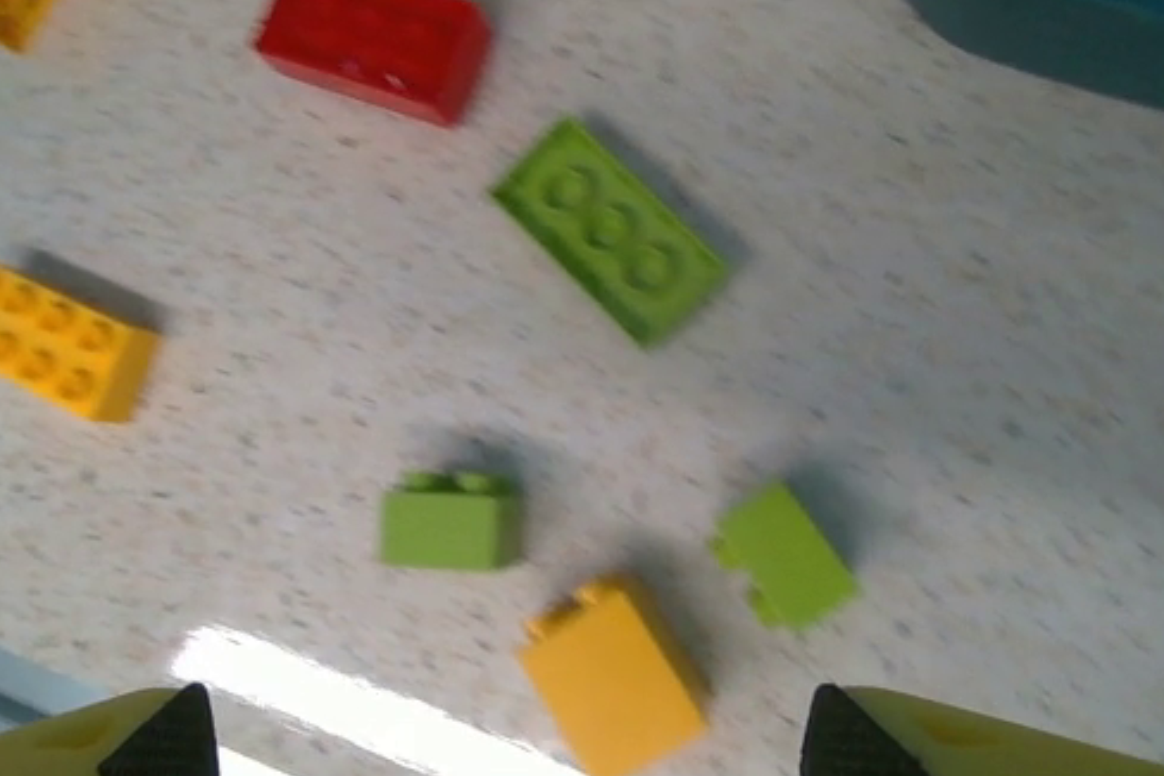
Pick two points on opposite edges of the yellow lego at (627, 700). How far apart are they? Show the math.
Real span ≈ 4.1 cm
Opposite edges: (567, 603), (662, 755)
Span in pixels = √((662 − 567)² + (755 − 603)²) = 179 px
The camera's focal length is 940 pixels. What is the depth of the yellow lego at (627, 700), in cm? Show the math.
Distance = focal length × real span / span in pixels = 940 × 4.1 / 179 = 21.5 cm
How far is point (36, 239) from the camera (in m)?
0.317
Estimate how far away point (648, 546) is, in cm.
25.4
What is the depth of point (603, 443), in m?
0.260
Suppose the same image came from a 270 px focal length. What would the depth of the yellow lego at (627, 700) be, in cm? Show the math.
Distance = focal length × real span / span in pixels = 270 × 4.1 / 179 = 6.2 cm
